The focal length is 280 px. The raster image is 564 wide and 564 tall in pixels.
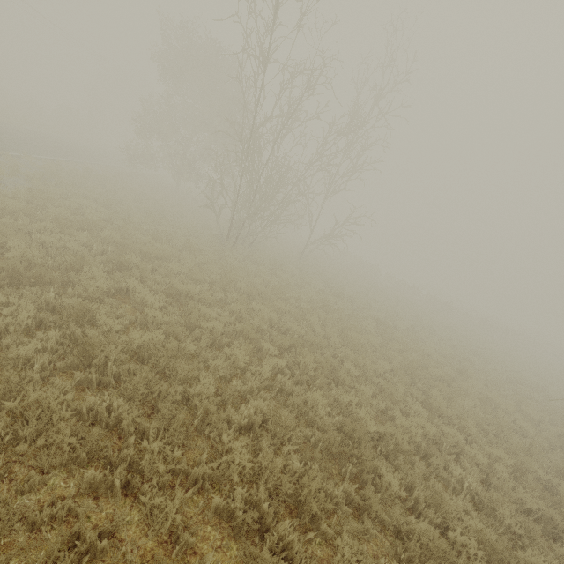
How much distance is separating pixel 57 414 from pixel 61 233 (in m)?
7.21

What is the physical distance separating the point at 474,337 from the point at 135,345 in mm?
27375

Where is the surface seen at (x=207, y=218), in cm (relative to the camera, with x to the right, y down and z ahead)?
(-592, -501, 2242)

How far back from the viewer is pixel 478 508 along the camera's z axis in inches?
229

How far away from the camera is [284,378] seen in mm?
6449

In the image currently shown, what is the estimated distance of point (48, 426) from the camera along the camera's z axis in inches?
137

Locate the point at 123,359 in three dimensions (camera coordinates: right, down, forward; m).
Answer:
(-2.73, 1.33, 4.87)

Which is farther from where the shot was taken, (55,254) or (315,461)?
(55,254)

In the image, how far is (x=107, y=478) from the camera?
330 centimetres

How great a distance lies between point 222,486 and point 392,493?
10.2 ft

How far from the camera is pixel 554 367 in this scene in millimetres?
28984

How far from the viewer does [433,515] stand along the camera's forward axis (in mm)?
4734

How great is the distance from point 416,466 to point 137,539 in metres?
5.26

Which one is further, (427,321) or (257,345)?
(427,321)

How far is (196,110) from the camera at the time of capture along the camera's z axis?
2767 cm

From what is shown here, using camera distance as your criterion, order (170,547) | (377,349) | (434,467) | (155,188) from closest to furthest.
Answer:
(170,547)
(434,467)
(377,349)
(155,188)

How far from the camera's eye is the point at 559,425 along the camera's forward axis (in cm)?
1201

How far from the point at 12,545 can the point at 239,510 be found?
2.26 m

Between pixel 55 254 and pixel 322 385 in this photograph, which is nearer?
pixel 322 385

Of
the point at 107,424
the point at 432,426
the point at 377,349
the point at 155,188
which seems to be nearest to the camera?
the point at 107,424

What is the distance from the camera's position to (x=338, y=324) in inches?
462
